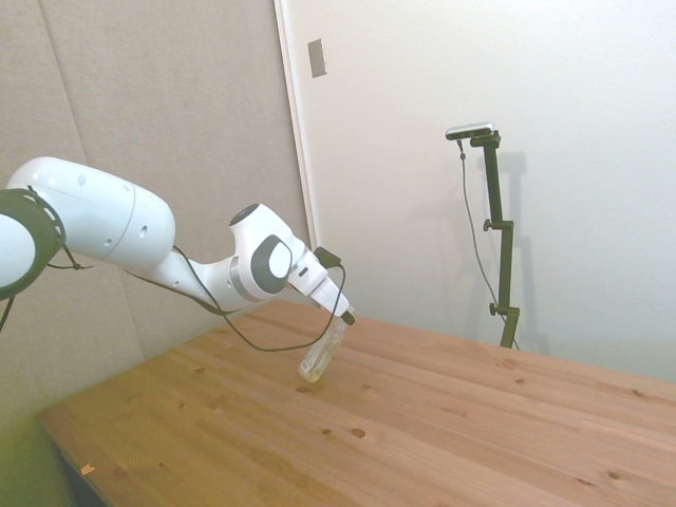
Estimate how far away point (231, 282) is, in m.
0.713
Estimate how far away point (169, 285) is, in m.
0.680
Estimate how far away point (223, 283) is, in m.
0.723
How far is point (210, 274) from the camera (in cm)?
74.5
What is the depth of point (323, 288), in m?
0.782
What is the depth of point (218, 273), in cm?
73.5
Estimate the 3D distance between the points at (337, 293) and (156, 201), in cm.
36.3
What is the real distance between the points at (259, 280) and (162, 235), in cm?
18.6
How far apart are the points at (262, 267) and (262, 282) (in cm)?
2.4
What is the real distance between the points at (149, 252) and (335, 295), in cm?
34.9
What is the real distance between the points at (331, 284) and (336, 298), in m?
0.029
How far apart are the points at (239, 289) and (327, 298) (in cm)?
16.7
